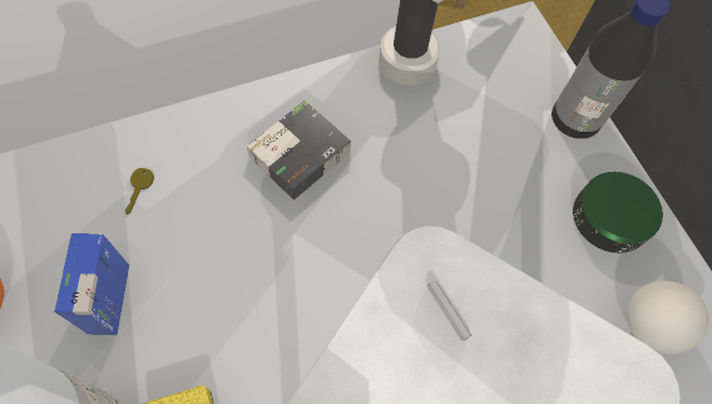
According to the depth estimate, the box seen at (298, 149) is 66.3 cm from the camera.
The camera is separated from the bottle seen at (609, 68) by 61.2 cm.
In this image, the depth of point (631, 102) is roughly 88.3 cm.
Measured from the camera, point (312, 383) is 35.6 cm away.
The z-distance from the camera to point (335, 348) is 36.6 cm.
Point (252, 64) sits 113.8 cm from the camera.
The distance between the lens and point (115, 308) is 58.4 cm.
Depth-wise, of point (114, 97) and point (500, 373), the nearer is point (500, 373).
